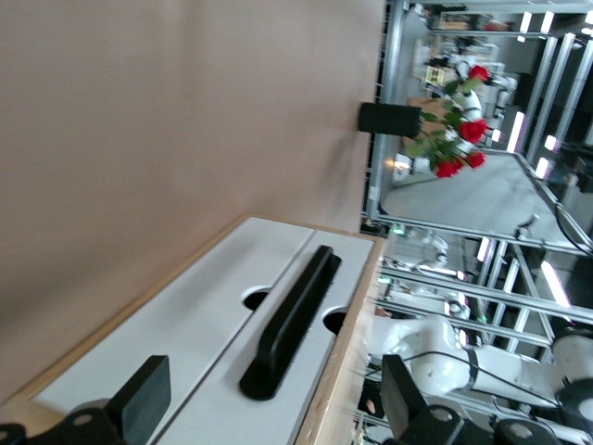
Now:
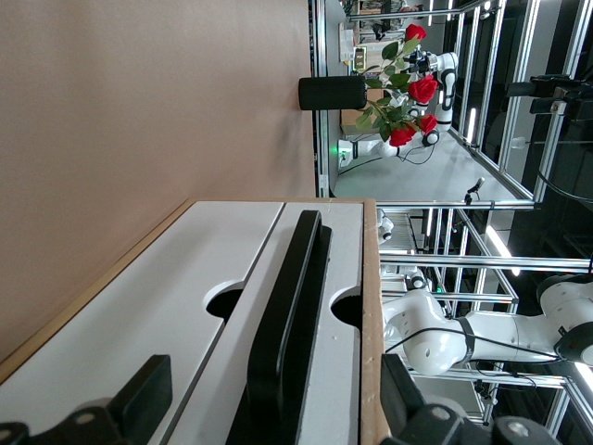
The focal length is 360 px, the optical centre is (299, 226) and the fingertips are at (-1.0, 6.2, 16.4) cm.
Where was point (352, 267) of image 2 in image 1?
[347, 292]
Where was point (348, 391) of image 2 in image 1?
[316, 370]
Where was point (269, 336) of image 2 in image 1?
[273, 328]
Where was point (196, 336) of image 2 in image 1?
[232, 319]
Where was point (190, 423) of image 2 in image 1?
[221, 368]
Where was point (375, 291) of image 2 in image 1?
[355, 313]
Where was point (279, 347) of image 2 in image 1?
[276, 335]
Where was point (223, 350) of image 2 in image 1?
[247, 332]
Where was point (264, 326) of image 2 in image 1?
[273, 322]
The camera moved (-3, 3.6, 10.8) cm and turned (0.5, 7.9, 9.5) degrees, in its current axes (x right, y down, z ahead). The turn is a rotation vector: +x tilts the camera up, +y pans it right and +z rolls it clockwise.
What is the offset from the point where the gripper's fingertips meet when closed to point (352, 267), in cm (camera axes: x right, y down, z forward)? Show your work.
In image 1: (347, 292)
Lens distortion: small
Corrected for the turn = (347, 292) rotated by (-0.5, -7.9, -9.5) degrees = (308, 290)
Shift in x = 308 - 352 = -44 px
Pixels from centre = 308 - 299 = 9 px
Depth = (focal length * move right - pixels from centre * move ahead) / shift = (360 * (-3) - 9 * 10.8) / (-44) = (-1080 - 97.2) / (-44) = -1177.2 / (-44) = 26.8 cm
Right of the camera = (x - centre x) * depth / focal length = (352 - 299) * 26.8 / 360 = 3.9 cm
Down from the camera = (y - centre y) * depth / focal length = (267 - 226) * 26.8 / 360 = 3.1 cm
Offset = (right, down, depth) - fingertips = (3.9, 3.1, 26.8) - (-1.0, 6.2, 16.4) = (4.9, -3.1, 10.4) cm
Would the fingertips close on that exact spot? no
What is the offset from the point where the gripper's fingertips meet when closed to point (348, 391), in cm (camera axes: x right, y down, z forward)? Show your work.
In image 1: (316, 370)
Lens distortion: small
Corrected for the turn = (316, 370) rotated by (-0.5, -7.9, -9.5) degrees = (290, 373)
Shift in x = 290 - 348 = -58 px
Pixels from centre = 290 - 299 = -9 px
Depth = (focal length * move right - pixels from centre * move ahead) / shift = (360 * (-3) - (-9) * 10.8) / (-58) = (-1080 - (-97.2)) / (-58) = -982.8 / (-58) = 16.9 cm
Right of the camera = (x - centre x) * depth / focal length = (348 - 299) * 16.9 / 360 = 2.3 cm
Down from the camera = (y - centre y) * depth / focal length = (391 - 226) * 16.9 / 360 = 7.7 cm
Offset = (right, down, depth) - fingertips = (2.3, 7.7, 16.9) - (-1.0, 6.2, 16.4) = (3.3, 1.5, 0.5) cm
Would the fingertips close on that exact spot? maybe
